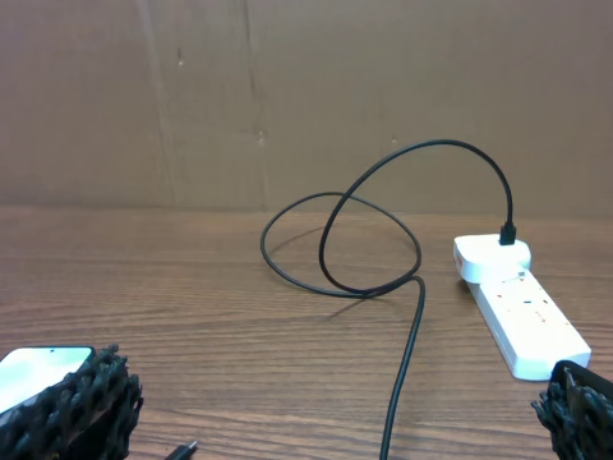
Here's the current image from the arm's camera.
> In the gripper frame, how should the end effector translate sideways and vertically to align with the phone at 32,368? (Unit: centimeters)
The sideways and vertical offset from the gripper's axis to the phone at 32,368 is 26.0 cm to the left and 17.3 cm down.
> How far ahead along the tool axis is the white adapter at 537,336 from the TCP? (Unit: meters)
About 0.201 m, forward only.
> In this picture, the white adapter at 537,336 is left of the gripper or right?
The white adapter at 537,336? right.
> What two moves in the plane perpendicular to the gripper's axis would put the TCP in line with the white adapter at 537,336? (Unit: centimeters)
To line the gripper up with the white adapter at 537,336 in its own frame, it should move 15.5 cm to the right and 15.1 cm down.
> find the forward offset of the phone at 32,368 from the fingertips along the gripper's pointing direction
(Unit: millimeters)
Roughly 185 mm ahead of the tips.
